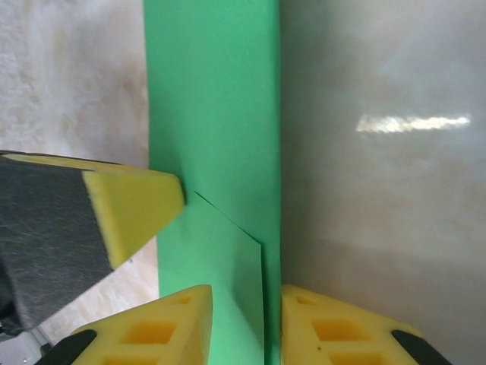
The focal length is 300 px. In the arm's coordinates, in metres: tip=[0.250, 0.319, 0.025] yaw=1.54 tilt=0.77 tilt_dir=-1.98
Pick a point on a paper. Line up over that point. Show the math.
Paper: pixel (213, 99)
Spot straight below the gripper: (252, 294)
Offset right in the image ≈ -0.019 m
Offset up in the image ≈ 0.061 m
Image right, in the arm's axes = (cos(yaw), sin(yaw)) = (cos(1.54), sin(1.54)) = (0.031, 1.000)
Image up, in the arm's axes = (-sin(yaw), cos(yaw)) = (-1.000, 0.031)
Move = offset right * image right + offset up * image up = -0.019 * (0.031, 1.000) + 0.061 * (-1.000, 0.031) = (-0.062, -0.017) m
Goal = tip + move = (0.250, 0.319) + (-0.062, -0.017) = (0.188, 0.302) m
Length of the move = sqrt((-0.062)^2 + (-0.017)^2) = 0.064 m
Already lined up (within 0.02 m)? 0.064 >= 0.02, so no
